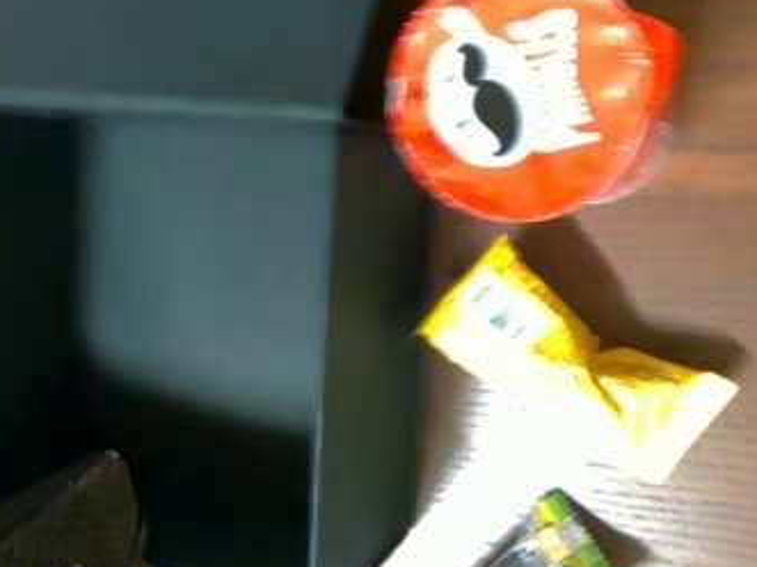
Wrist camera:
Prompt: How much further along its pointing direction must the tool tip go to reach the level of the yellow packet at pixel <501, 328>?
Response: The yellow packet at pixel <501, 328>: 0.168 meters.

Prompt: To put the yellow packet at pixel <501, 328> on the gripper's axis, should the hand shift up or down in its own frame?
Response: Shift down.

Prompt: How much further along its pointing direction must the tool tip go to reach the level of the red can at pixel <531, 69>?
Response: The red can at pixel <531, 69>: 0.128 meters.

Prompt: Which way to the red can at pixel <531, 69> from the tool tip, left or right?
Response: Confirmed: right.

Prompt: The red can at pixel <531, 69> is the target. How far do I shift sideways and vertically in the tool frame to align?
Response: Shift 0.012 meters to the right and 0.029 meters up.

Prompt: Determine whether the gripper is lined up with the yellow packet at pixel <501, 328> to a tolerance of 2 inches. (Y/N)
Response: N.

